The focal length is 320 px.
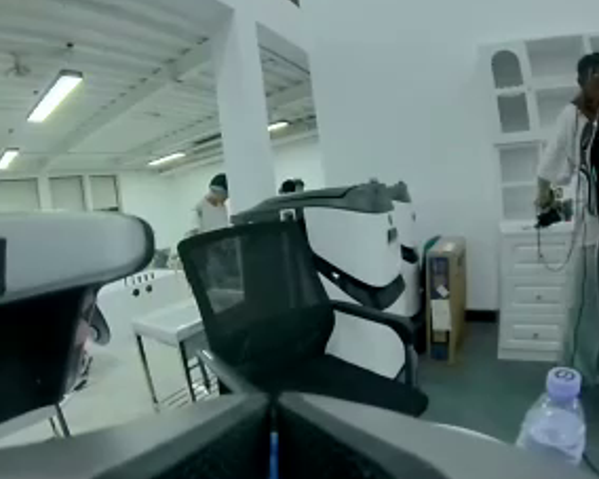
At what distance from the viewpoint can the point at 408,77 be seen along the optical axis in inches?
83.69

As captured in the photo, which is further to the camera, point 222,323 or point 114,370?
point 114,370

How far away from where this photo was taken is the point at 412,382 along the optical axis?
0.916 metres

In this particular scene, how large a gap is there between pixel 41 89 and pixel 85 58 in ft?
2.530

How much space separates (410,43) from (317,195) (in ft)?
5.547

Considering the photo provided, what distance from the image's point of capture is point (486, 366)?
1.605 m

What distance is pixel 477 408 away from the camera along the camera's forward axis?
1287 mm

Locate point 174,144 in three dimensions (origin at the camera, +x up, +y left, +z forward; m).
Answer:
(1.577, 2.057, 4.869)

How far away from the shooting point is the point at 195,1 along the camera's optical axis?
5.246 ft

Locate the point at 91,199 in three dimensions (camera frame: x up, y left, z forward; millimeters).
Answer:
(701, 3595, 4828)

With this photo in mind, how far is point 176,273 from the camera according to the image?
13.136 ft

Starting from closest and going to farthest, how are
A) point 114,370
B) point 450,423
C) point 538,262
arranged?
1. point 450,423
2. point 538,262
3. point 114,370

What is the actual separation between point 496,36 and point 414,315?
6.322 ft

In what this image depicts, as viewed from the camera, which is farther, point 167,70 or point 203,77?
point 203,77

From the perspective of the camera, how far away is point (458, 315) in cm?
180.2

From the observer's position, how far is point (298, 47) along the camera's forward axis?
2.376 metres

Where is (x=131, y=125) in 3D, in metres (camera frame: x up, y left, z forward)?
(1.689, 2.448, 4.143)

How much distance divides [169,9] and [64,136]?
3.314m

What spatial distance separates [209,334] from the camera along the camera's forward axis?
2.807ft

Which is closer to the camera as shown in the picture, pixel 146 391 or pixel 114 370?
pixel 146 391

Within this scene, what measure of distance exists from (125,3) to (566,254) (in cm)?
308.3

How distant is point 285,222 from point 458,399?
1.194 metres

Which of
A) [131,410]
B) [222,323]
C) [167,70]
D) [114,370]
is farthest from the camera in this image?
[167,70]
